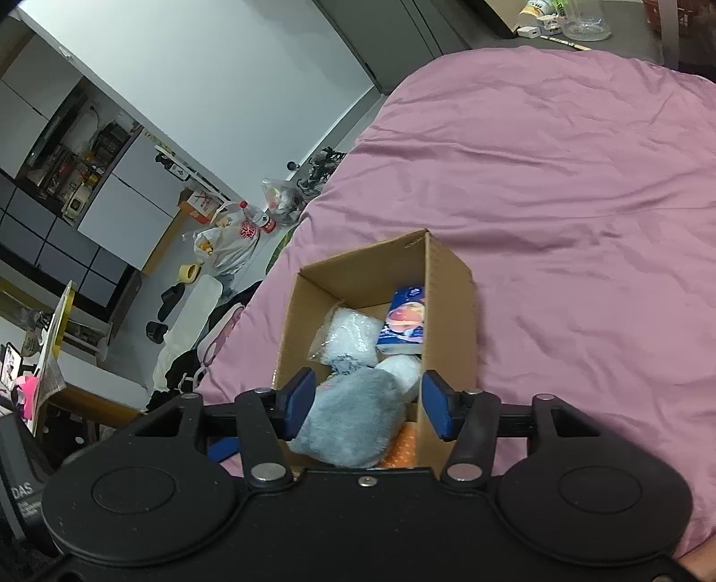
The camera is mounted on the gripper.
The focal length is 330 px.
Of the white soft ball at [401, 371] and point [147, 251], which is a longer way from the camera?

Point [147, 251]

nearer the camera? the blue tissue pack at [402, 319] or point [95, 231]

The blue tissue pack at [402, 319]

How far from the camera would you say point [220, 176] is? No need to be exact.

47 in

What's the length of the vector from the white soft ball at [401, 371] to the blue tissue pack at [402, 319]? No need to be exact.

2 in

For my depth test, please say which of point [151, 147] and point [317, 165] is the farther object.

Point [151, 147]

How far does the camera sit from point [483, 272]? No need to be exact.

12 in

